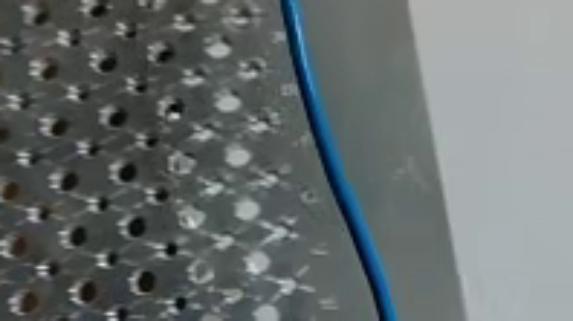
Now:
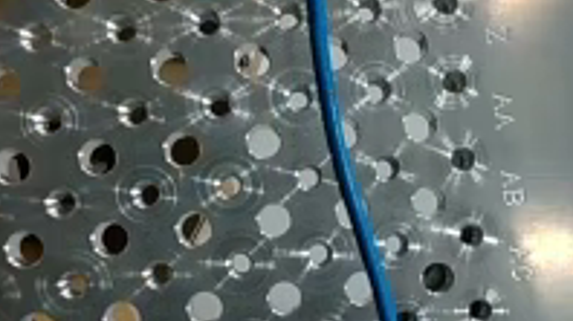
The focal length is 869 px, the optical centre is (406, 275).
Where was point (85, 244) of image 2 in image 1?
out of view
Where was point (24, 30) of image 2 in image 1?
out of view
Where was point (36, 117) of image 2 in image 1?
out of view
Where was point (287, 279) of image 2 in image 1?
out of view
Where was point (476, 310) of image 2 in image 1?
out of view
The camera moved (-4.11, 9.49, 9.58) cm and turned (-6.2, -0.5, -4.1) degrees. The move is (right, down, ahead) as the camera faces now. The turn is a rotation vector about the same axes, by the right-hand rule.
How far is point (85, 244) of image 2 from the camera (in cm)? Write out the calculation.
Same point in image 1: out of view, so can't triangulate
Estimated depth: about 21.4 cm
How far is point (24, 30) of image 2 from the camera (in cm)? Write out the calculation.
Same point in image 1: out of view, so can't triangulate
Estimated depth: about 20.9 cm
